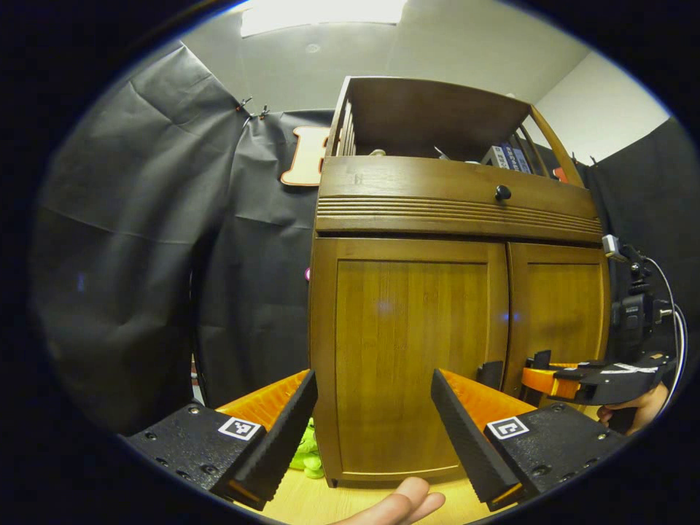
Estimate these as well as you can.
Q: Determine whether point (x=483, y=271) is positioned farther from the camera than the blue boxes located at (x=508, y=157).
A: No
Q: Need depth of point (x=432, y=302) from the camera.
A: ~27.0 cm
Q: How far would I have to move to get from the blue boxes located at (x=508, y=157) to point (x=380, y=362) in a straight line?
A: ~68.4 cm
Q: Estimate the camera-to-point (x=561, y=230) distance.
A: ~26.1 cm
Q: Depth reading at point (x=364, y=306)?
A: ~27.3 cm
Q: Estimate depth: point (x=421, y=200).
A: ~29.9 cm
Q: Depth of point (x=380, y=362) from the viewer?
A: ~26.0 cm
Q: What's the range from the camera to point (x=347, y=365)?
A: ~26.1 cm
